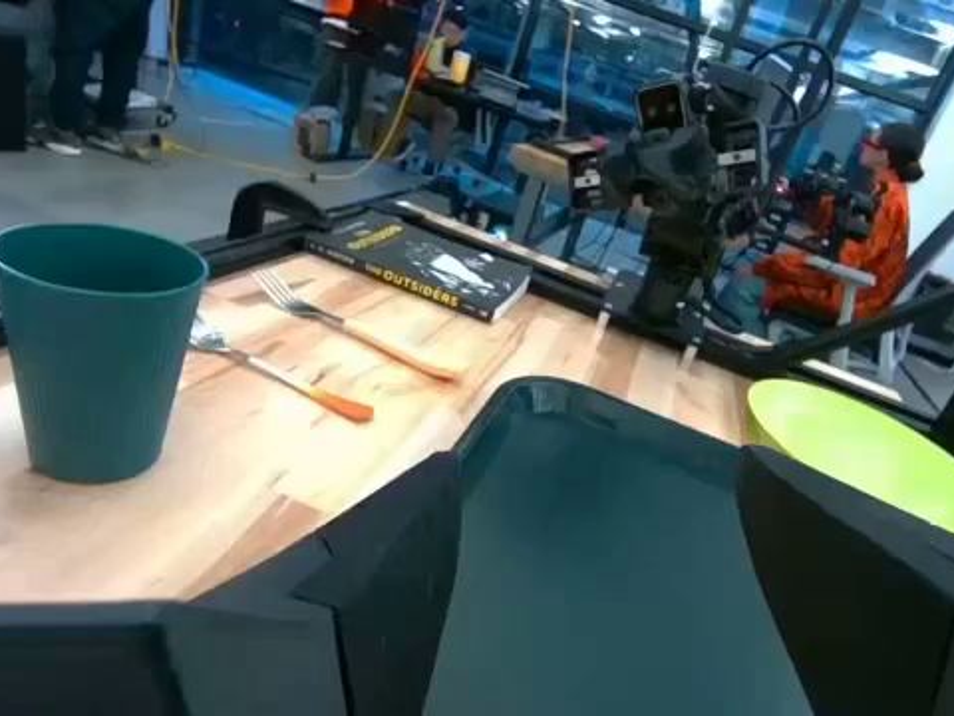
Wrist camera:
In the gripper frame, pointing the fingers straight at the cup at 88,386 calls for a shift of 204 millimetres left and 47 millimetres down.
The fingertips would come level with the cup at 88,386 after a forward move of 157 millimetres.
